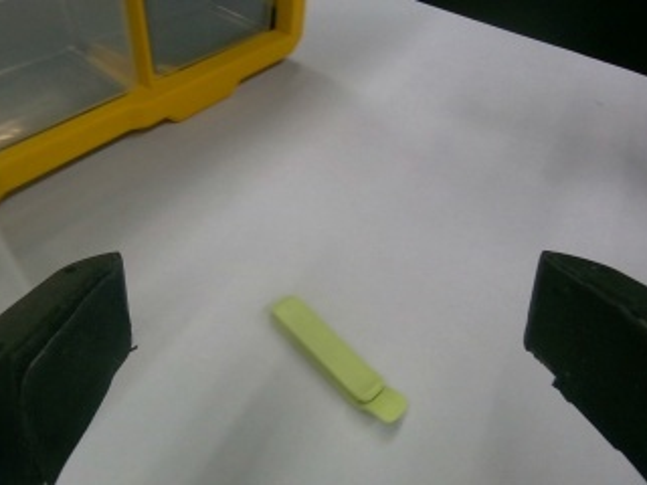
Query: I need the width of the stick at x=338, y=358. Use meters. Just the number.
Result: 0.015
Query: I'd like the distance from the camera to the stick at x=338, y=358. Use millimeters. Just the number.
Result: 175
